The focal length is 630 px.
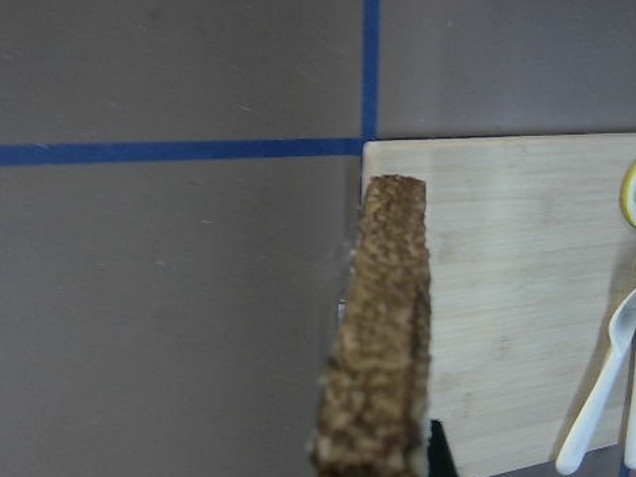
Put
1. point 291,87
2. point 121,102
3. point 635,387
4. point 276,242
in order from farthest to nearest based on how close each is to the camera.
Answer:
point 635,387, point 276,242, point 291,87, point 121,102

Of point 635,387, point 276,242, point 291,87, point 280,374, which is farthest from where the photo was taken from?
point 635,387

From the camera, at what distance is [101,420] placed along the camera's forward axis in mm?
359

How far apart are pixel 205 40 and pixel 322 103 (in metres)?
0.070

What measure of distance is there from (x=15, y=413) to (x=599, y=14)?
409 mm

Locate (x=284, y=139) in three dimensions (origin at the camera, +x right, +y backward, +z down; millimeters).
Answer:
(-18, -343, -54)

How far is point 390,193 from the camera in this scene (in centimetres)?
17.9

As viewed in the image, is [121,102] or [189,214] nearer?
[121,102]

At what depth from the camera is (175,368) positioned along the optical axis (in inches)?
14.32

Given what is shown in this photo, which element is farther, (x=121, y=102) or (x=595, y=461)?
(x=595, y=461)

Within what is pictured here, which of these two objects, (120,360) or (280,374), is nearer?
(120,360)

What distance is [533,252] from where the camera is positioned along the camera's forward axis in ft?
1.292

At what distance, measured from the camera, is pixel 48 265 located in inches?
12.86

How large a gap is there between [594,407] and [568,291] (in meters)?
0.095

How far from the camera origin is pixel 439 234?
372 mm

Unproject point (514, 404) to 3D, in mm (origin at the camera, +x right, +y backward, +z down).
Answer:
(135, -428, 114)

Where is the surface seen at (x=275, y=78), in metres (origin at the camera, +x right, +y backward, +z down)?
(-0.023, -0.332, -0.085)

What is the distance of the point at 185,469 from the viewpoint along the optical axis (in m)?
0.384

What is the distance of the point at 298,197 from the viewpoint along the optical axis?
355 mm

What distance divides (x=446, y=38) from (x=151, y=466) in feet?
0.991

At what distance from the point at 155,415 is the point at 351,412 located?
290 millimetres

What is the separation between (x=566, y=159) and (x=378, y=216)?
10.41 inches

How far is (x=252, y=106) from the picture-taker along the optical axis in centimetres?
33.3
